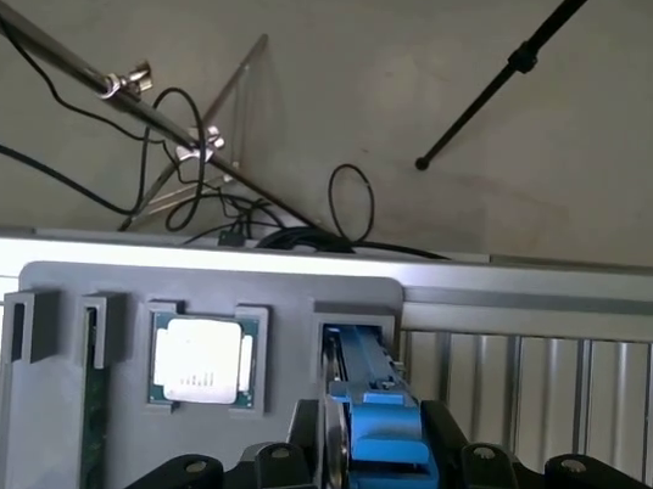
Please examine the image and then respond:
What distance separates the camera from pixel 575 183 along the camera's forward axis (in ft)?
3.609

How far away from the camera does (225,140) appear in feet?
3.596

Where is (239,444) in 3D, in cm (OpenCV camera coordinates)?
(-4.6, 10.7, 25.9)

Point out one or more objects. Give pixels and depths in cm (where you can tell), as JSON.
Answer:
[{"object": "disk", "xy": [364, 381]}, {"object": "green memory stick", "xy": [93, 409], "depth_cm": 24.2}, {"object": "dark stand", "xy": [530, 50], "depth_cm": 63.4}, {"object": "grey holder tray", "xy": [274, 301], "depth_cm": 25.8}, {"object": "square processor chip", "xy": [202, 363], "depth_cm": 24.6}]

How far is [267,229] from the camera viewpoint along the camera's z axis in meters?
1.056

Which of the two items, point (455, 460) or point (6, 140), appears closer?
point (455, 460)

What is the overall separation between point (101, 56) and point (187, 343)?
1.086 m

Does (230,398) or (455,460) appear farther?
(230,398)

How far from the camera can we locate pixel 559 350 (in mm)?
265

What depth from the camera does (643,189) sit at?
43.31 inches

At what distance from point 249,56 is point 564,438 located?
103.2cm

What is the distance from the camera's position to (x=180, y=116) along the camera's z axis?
42.98 inches

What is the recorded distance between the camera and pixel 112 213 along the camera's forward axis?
3.613 feet

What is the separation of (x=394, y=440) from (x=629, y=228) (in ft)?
3.993

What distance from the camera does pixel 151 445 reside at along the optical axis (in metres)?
0.259

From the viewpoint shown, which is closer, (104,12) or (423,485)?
(423,485)

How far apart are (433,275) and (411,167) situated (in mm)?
868

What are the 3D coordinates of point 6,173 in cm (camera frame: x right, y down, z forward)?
(-74.1, -16.5, 110.9)
